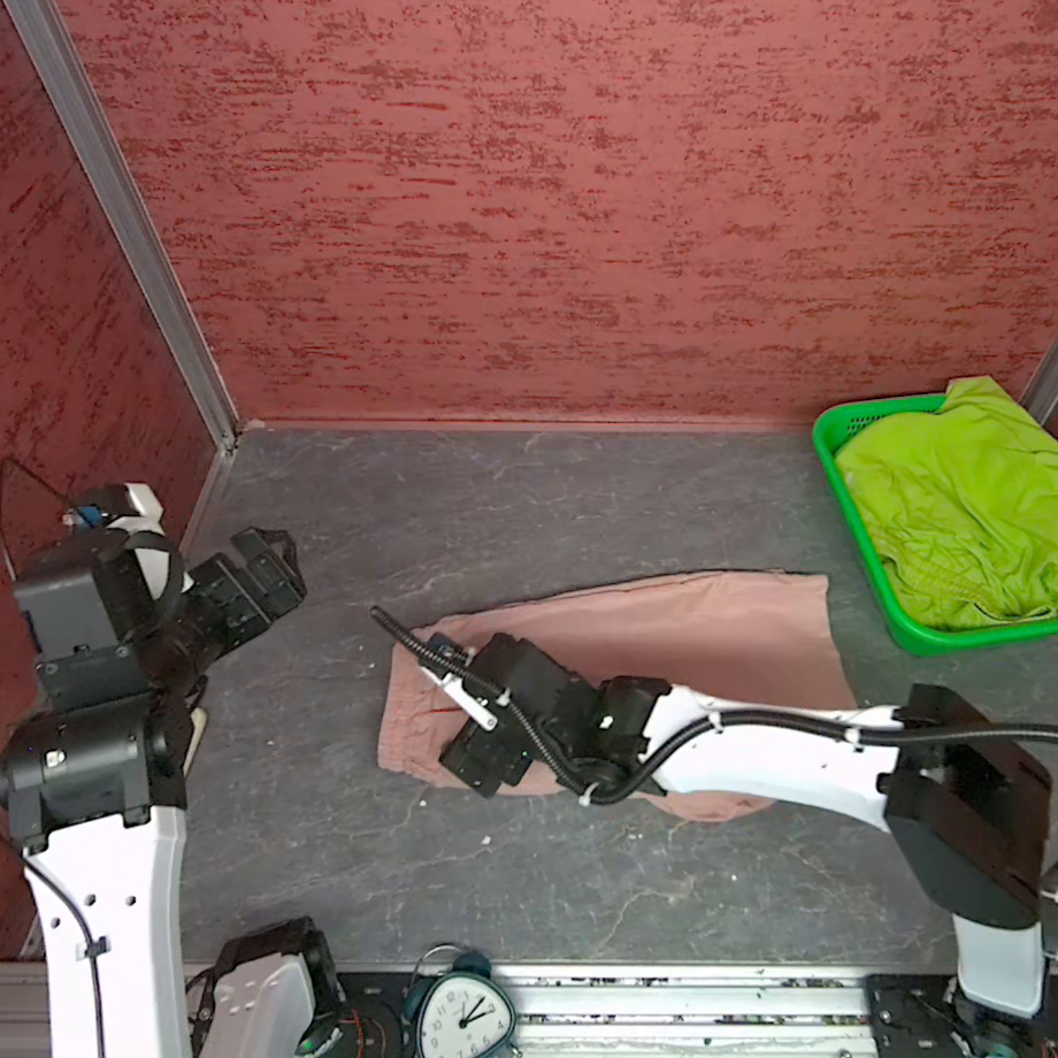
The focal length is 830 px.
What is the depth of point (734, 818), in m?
0.867
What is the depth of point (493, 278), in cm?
107.1
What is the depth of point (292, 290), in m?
1.088
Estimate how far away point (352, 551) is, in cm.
109.9
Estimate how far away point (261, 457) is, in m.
1.202
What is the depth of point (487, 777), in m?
0.749
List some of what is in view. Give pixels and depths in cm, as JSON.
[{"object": "lime green shorts", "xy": [956, 503], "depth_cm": 108.8}, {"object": "green plastic basket", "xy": [836, 428], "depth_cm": 113.0}]
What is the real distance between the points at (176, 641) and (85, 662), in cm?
7.5
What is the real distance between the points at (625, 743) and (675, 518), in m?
0.570
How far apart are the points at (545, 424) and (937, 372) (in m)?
0.574
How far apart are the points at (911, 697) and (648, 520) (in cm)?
63.4
